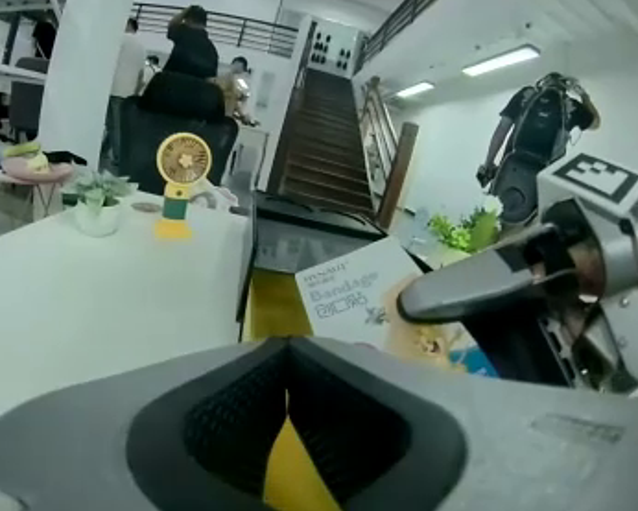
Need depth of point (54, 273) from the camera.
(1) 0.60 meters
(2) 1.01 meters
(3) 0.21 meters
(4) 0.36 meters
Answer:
(3)
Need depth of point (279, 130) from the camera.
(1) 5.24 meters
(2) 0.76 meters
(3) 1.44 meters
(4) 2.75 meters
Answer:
(4)
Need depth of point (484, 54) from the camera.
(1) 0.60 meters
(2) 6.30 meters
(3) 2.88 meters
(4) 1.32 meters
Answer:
(3)
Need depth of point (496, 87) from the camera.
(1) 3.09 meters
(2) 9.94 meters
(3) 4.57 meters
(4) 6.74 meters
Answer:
(1)
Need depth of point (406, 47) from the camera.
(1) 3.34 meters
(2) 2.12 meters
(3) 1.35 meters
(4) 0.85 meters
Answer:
(1)
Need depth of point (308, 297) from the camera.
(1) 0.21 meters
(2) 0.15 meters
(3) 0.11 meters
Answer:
(1)
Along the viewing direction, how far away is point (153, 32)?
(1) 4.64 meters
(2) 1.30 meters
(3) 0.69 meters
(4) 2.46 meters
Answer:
(1)
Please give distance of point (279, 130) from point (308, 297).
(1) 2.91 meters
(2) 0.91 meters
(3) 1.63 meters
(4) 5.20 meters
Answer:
(1)
